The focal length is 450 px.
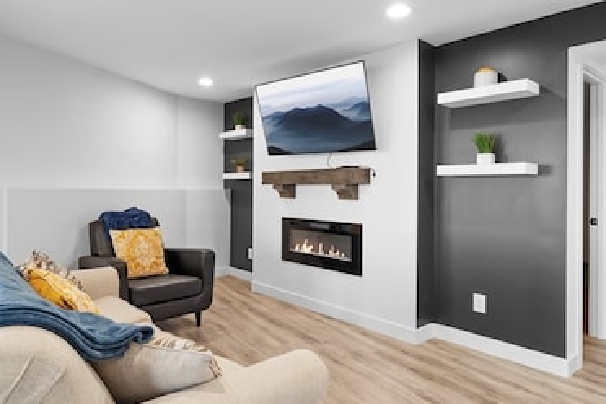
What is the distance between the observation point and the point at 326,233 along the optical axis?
4279 mm

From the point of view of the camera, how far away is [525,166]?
309 cm

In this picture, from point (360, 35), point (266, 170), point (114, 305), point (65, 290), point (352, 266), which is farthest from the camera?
point (266, 170)

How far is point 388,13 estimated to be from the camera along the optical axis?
297 centimetres

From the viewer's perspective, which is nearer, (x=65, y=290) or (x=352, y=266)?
(x=65, y=290)

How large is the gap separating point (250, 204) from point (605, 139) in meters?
3.54

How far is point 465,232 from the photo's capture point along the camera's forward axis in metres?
3.57

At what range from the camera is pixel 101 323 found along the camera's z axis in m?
1.31

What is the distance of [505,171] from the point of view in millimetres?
3171

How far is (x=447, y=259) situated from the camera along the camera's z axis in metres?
3.68

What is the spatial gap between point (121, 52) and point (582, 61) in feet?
11.3

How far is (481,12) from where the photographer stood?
2998mm

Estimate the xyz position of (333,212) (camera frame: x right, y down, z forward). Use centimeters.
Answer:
(26, 9, 420)

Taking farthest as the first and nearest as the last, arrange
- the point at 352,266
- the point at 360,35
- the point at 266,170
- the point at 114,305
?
the point at 266,170 > the point at 352,266 > the point at 360,35 > the point at 114,305

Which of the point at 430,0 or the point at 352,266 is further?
the point at 352,266

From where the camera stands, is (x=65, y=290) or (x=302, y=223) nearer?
(x=65, y=290)

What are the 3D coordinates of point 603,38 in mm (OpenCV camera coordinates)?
(1805, -1000, 2905)

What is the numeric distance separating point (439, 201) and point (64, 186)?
334cm

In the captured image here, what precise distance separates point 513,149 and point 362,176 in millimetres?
1119

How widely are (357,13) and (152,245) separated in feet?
8.05

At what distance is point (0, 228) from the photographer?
3.36m

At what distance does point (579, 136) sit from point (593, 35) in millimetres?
620

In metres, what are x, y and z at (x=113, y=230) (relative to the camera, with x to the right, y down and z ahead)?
(-1.67, 0.25, 3.81)
